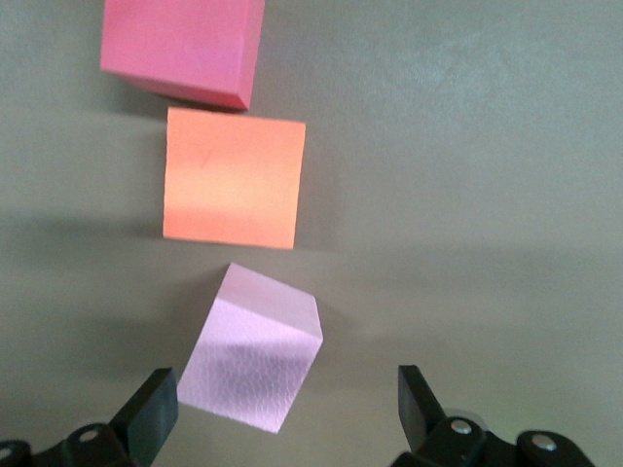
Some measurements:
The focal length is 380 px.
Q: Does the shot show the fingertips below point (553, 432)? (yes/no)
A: No.
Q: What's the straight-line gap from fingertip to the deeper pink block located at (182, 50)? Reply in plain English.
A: Straight-line range from the fingertips to the deeper pink block located at (182, 50): 14.6 centimetres.
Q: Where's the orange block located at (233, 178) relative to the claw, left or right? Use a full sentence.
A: To reach the orange block located at (233, 178), the hand has to go left.
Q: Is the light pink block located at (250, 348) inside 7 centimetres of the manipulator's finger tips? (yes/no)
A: Yes.
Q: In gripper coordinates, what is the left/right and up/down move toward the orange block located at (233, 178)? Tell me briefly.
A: It's 2.6 centimetres left and 8.4 centimetres up.
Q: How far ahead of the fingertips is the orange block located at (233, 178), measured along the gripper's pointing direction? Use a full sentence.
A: The forward distance from the fingertips along the approach axis to the orange block located at (233, 178) is 2.1 centimetres.
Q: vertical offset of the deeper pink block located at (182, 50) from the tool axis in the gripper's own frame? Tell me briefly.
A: The gripper should go 13.9 centimetres up.
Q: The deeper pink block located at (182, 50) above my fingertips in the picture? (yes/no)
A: Yes.
